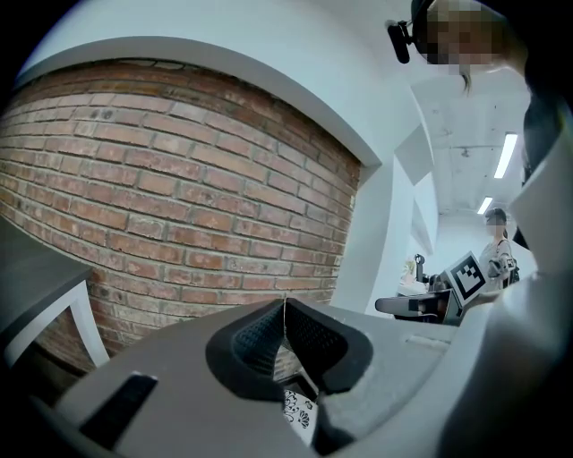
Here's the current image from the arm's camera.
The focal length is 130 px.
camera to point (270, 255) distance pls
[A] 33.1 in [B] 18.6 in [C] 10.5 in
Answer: [B] 18.6 in
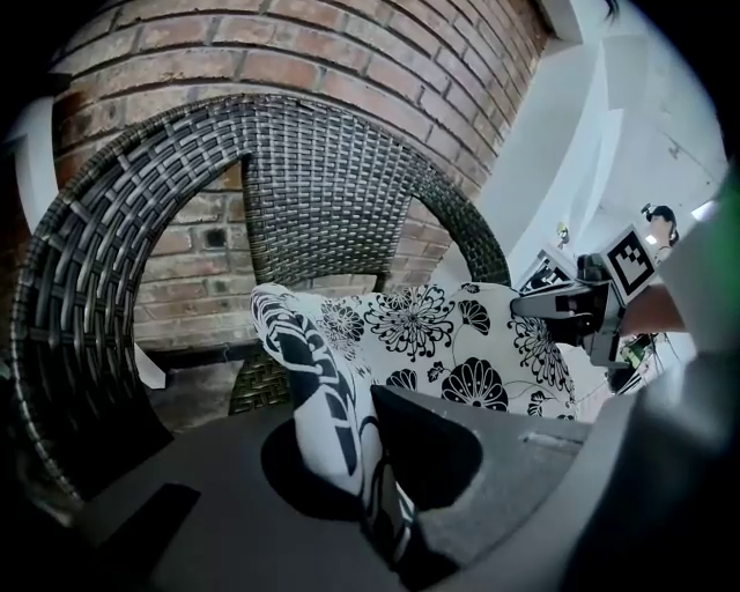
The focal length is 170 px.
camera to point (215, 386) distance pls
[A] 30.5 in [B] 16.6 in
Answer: [B] 16.6 in
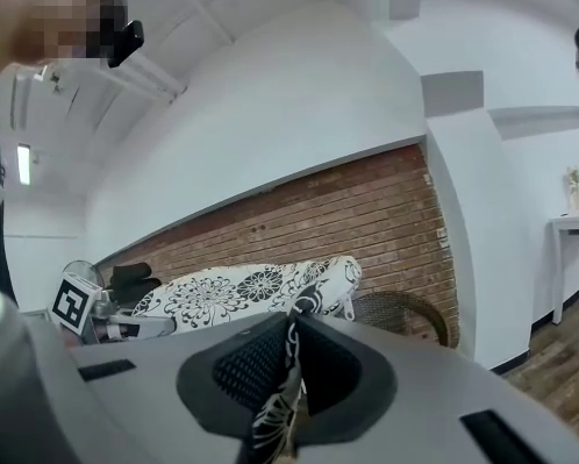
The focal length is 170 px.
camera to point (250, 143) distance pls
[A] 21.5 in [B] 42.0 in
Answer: [B] 42.0 in
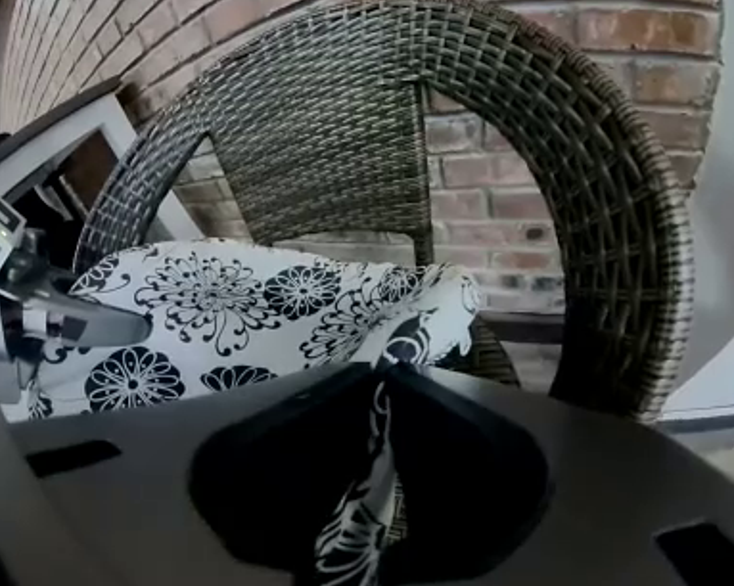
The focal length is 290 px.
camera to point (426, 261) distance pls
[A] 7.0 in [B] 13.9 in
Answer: [B] 13.9 in
